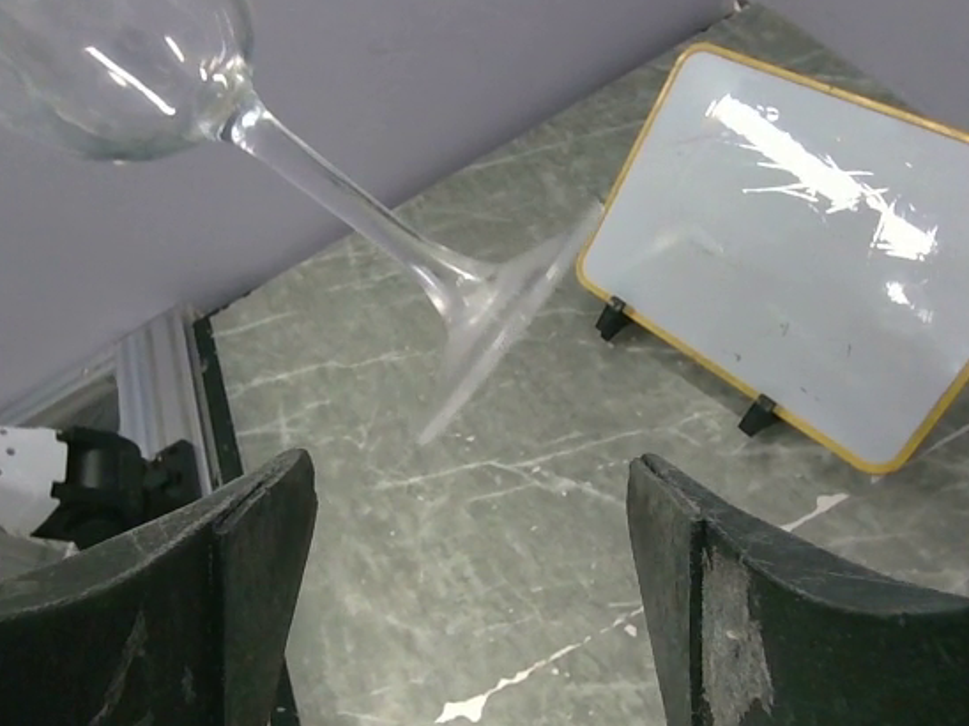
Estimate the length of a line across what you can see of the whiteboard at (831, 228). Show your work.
Real size ≈ 21.0 cm
Opposite edges: (749, 394), (891, 110)
Apparent size = √((891 − 749)² + (394 − 110)²) = 318 px
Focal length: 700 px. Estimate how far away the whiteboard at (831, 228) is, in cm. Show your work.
Depth = focal length × real size / apparent size = 700 × 21.0 / 318 = 46.2 cm
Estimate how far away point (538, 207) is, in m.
0.704
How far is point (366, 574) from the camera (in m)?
0.564
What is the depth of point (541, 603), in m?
0.508
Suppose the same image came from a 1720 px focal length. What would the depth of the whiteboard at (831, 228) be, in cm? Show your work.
Depth = focal length × real size / apparent size = 1720 × 21.0 / 318 = 113.6 cm
